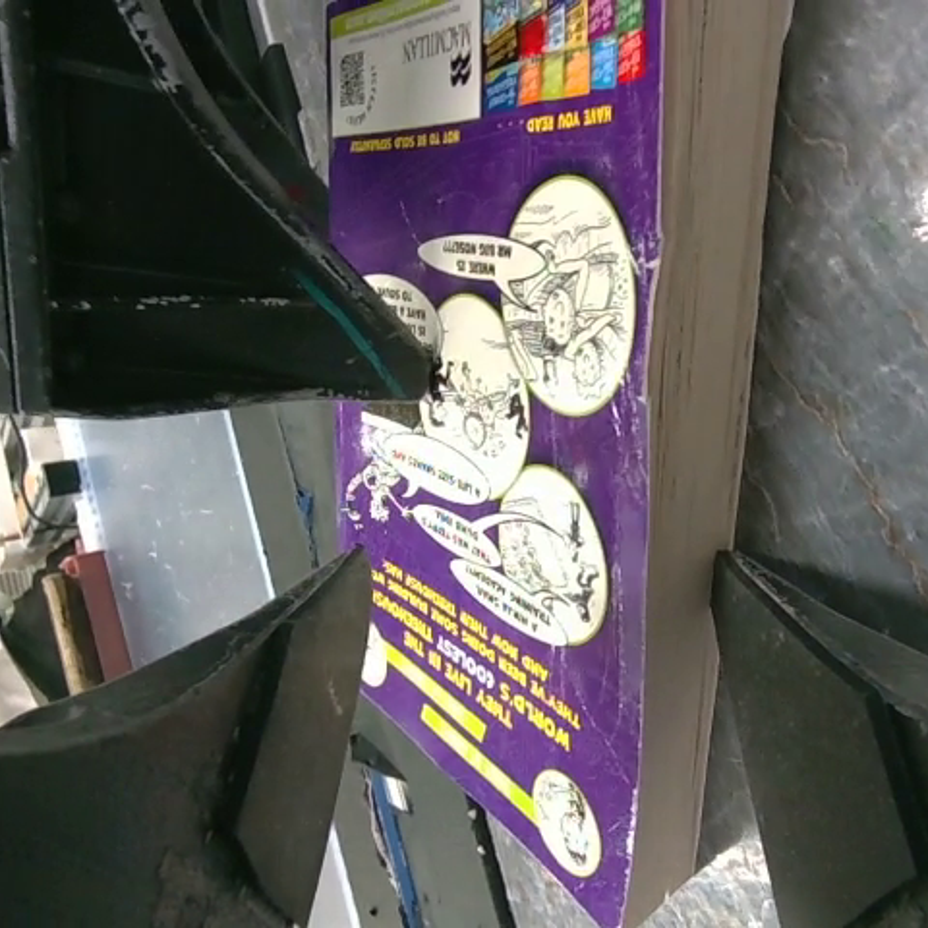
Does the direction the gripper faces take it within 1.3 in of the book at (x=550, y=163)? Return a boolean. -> false
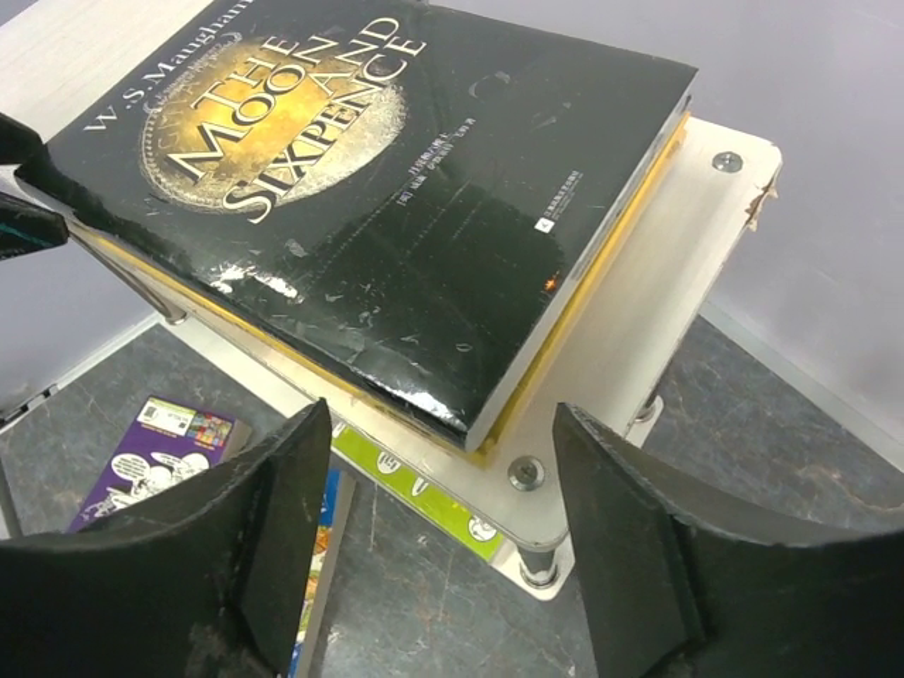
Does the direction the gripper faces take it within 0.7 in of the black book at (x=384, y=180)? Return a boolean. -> false
